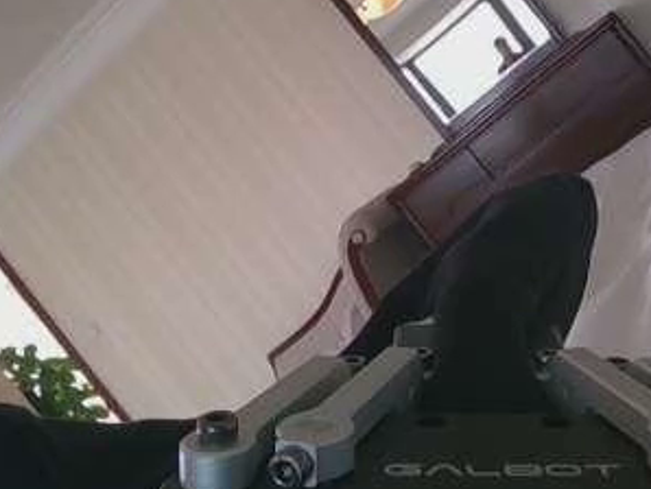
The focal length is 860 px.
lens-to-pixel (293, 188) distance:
4.1 metres
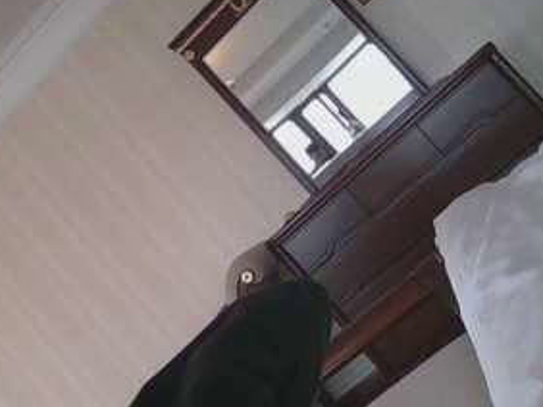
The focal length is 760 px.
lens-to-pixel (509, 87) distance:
3.0 metres
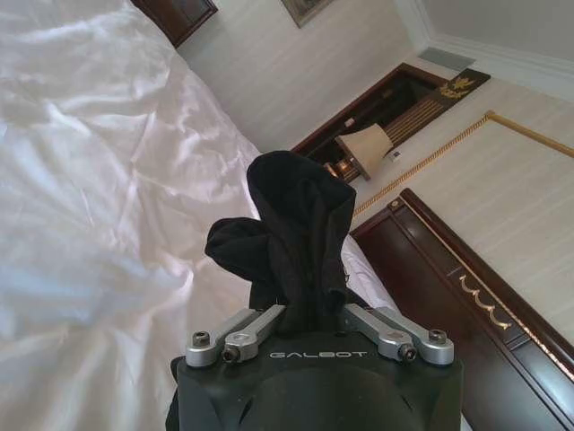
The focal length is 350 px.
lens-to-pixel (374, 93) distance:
3.7 metres
